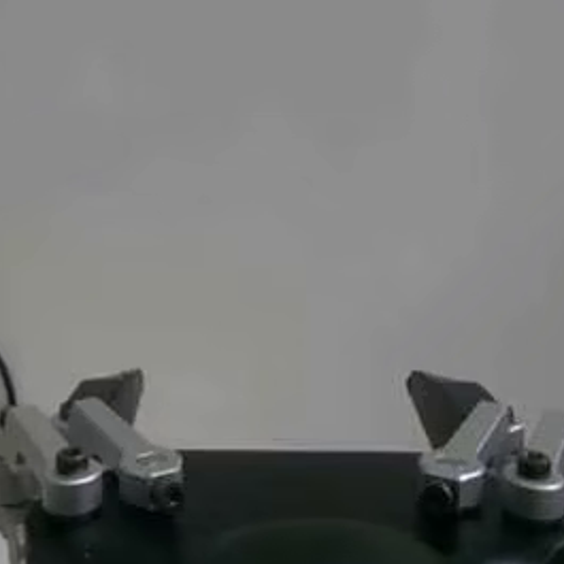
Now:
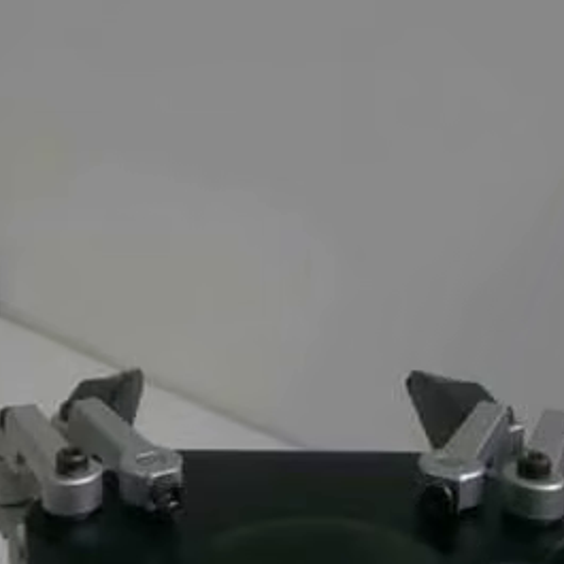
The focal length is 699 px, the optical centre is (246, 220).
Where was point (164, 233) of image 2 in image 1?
[169, 325]
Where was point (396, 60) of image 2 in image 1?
[351, 164]
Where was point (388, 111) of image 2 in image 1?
[349, 206]
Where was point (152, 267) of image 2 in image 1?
[160, 356]
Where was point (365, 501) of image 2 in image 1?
on the gripper
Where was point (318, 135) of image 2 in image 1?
[293, 230]
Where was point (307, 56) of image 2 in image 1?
[277, 166]
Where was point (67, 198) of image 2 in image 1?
[78, 304]
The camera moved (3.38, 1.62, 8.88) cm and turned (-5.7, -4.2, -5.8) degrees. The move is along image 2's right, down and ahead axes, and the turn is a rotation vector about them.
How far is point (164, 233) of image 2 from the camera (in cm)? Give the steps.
In image 1: (169, 325)
Lens distortion: small
Without the rotation = (169, 325) rotated by (5.7, 4.2, 5.8) degrees = (214, 249)
Parallax in x = 214 - 164 = 50 px
Pixels from centre = 214 - 246 = -32 px
Depth = (focal length * move right - pixels from centre * move ahead) / parallax = (699 * 3.38 - (-32) * 8.88) / 50 = (2362.62 - (-284.16)) / 50 = 2646.78 / 50 = 52.9 cm
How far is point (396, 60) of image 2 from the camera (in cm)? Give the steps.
In image 1: (351, 164)
Lens distortion: small
Without the rotation = (351, 164) rotated by (5.7, 4.2, 5.8) degrees = (415, 106)
Parallax in y = 106 - 60 = 46 px
Pixels from centre = 106 - 220 = -114 px
Depth = (focal length * move down - pixels from centre * move ahead) / parallax = (699 * 1.62 - (-114) * 8.88) / 46 = (1132.38 - (-1012.32)) / 46 = 2144.7 / 46 = 46.6 cm
